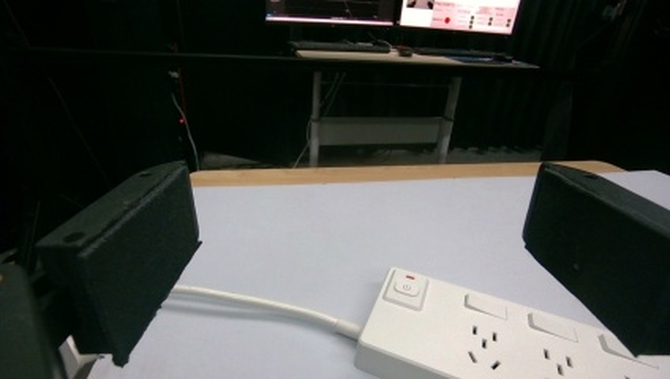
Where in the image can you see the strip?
[474, 332]

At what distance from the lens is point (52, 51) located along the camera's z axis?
3.171ft

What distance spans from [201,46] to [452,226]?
72.24 inches

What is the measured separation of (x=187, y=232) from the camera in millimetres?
89

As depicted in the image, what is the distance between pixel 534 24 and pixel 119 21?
2.372 metres

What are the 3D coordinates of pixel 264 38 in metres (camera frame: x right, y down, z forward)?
(-0.376, -0.807, 1.824)

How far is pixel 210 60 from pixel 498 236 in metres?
0.942

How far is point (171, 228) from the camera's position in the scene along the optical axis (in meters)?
0.082

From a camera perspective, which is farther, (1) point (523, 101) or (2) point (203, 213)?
(1) point (523, 101)

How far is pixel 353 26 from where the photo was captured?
1606 mm

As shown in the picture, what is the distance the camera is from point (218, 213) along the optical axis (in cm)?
39.9

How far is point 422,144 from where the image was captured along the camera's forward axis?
6.635 feet

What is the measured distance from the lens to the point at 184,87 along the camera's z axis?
1.881 m

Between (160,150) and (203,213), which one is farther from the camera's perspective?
(160,150)

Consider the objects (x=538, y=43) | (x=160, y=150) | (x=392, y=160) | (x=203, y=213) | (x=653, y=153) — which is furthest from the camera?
(x=538, y=43)

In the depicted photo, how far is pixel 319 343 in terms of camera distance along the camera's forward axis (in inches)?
9.77

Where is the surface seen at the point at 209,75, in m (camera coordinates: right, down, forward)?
(-0.692, -0.632, 1.879)

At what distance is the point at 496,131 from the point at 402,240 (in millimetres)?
2563
